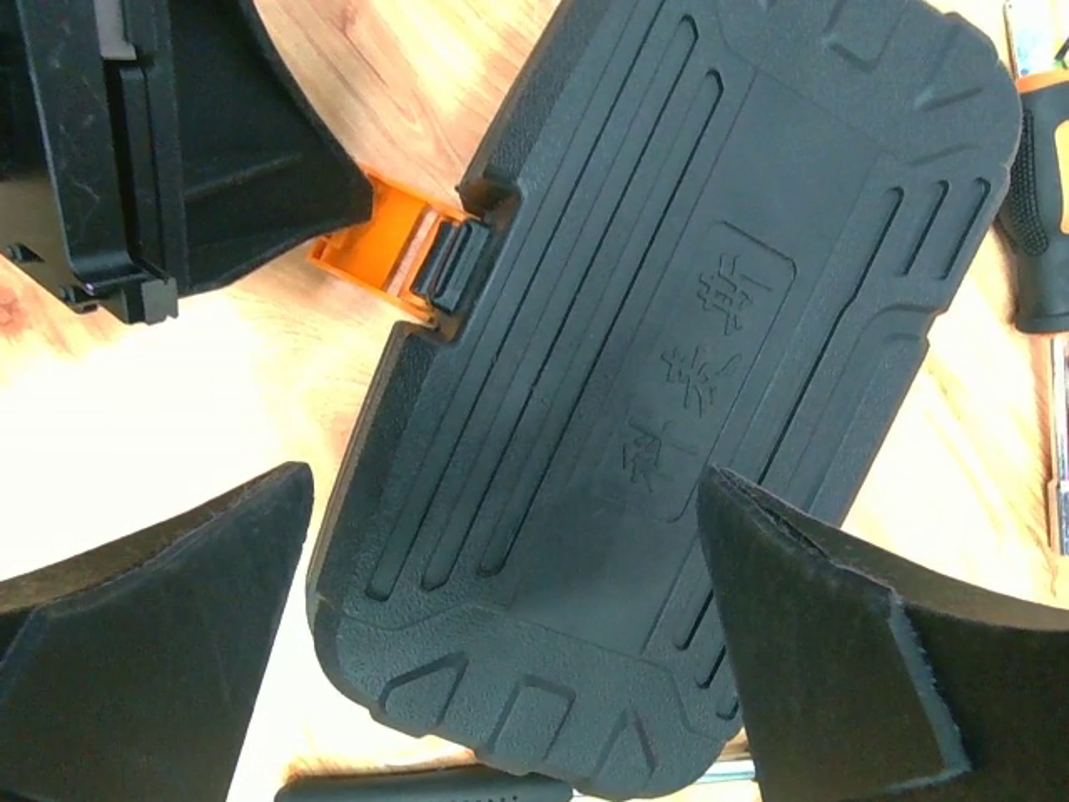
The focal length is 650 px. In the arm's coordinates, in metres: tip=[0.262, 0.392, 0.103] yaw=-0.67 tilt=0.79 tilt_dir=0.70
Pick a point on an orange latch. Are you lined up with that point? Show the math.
Orange latch: pixel (379, 254)
Going straight down, the gripper lands at: (491, 467)
Offset right in the image ≈ -0.028 m
Offset up in the image ≈ 0.058 m
Image right, in the arm's axes = (cos(yaw), sin(yaw)) = (cos(-0.67), sin(-0.67)) = (0.784, -0.621)
Image up, in the arm's axes = (-sin(yaw), cos(yaw)) = (0.621, 0.784)
Move = offset right * image right + offset up * image up = -0.028 * (0.784, -0.621) + 0.058 * (0.621, 0.784) = (0.014, 0.063) m
Goal = tip + move = (0.262, 0.392) + (0.014, 0.063) = (0.276, 0.455) m
Distance to move = sqrt(0.014^2 + 0.063^2) = 0.065 m
Lined up (within 0.02 m)? 0.065 >= 0.02, so no
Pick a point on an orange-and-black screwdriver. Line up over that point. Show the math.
Orange-and-black screwdriver: pixel (1033, 216)
Going straight down, the gripper lands at: (491, 467)
Offset right in the image ≈ 0.211 m
Offset up in the image ≈ 0.078 m
Image right, in the arm's axes = (cos(yaw), sin(yaw)) = (cos(-0.67), sin(-0.67)) = (0.784, -0.621)
Image up, in the arm's axes = (-sin(yaw), cos(yaw)) = (0.621, 0.784)
Move = offset right * image right + offset up * image up = 0.211 * (0.784, -0.621) + 0.078 * (0.621, 0.784) = (0.214, -0.070) m
Goal = tip + move = (0.262, 0.392) + (0.214, -0.070) = (0.476, 0.322) m
Distance to move = sqrt(0.214^2 + (-0.070)^2) = 0.225 m
Lined up before the move (within 0.02 m)? 0.225 >= 0.02, so no
